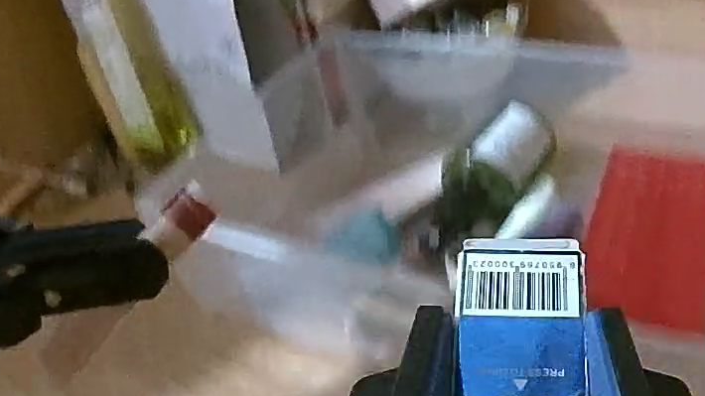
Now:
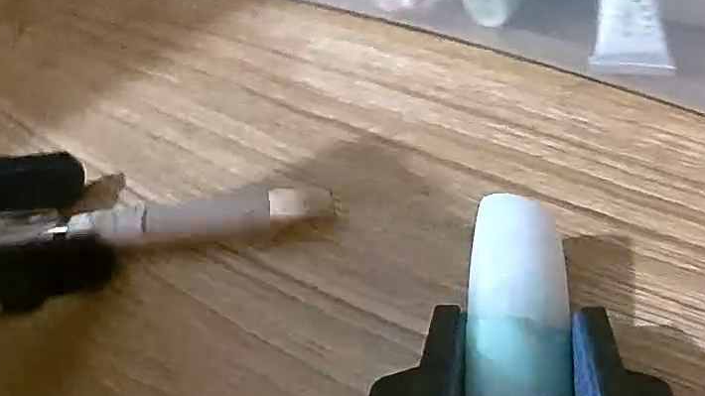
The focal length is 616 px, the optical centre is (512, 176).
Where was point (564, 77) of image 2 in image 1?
out of view
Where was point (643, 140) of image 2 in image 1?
out of view
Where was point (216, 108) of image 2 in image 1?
out of view
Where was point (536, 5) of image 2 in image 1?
hidden
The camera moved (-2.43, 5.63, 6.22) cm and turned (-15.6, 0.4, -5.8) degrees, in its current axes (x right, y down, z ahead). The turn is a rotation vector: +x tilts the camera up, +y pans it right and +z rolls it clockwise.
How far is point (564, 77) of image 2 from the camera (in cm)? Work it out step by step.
Match in image 1: out of view, so can't triangulate
Estimated depth ≈ 18.3 cm
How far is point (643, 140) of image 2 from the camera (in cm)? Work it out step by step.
Match in image 1: out of view, so can't triangulate
Estimated depth ≈ 16.7 cm
